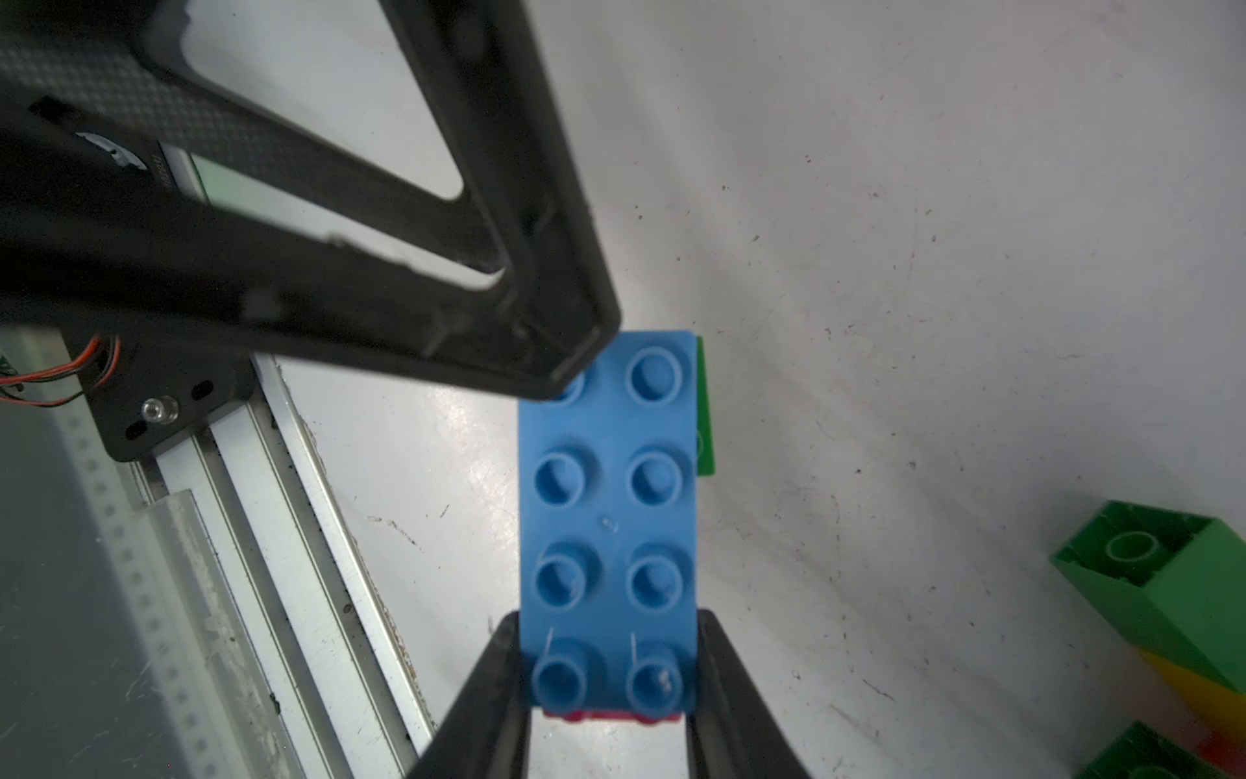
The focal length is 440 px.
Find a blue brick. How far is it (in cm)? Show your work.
Position in the image: (607, 442)
Edge pixels: (520, 524), (695, 525)
Size in pixels = sqrt((695 - 520)**2 + (525 - 524)**2) = 175 px
Actual size ~ 3.1 cm
Depth = focal length * actual size / size in pixels = 440 * 3.1 / 175 = 7.8 cm
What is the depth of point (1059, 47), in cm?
17.7
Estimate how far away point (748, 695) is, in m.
0.07
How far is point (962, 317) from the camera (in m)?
0.17
